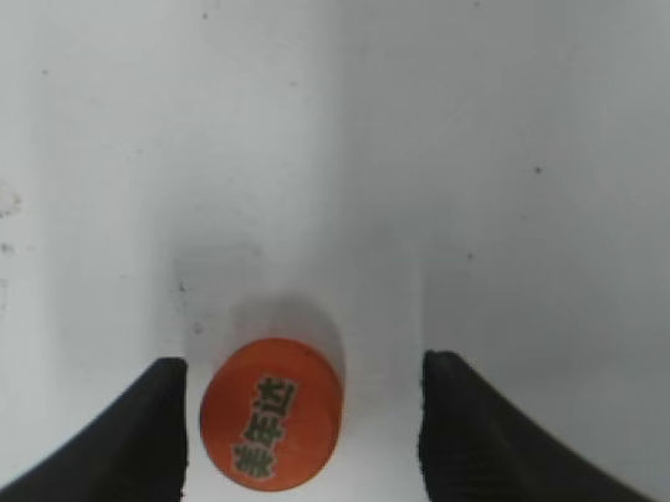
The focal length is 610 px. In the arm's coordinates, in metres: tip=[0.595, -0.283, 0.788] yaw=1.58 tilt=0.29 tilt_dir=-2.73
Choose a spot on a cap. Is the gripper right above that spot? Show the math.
Cap: at (271, 429)
Where the gripper would land: (305, 403)
Error right in the picture: about -0.006 m
Error up in the picture: about -0.003 m
Picture right, in the arm's axes = (cos(yaw), sin(yaw)) = (cos(1.58), sin(1.58)) = (-0.009, 1.000)
Picture up, in the arm's axes = (-sin(yaw), cos(yaw)) = (-1.000, -0.009)
Move = error right * picture right + error up * picture up = -0.006 * (-0.009, 1.000) + (-0.003) * (-1.000, -0.009) = (0.003, -0.006) m
Target = tip + move = (0.595, -0.283) + (0.003, -0.006) = (0.598, -0.289) m
Distance to move = sqrt(0.003^2 + (-0.006)^2) = 0.007 m
Lined up (within 0.02 m)? 0.007 < 0.02, so yes
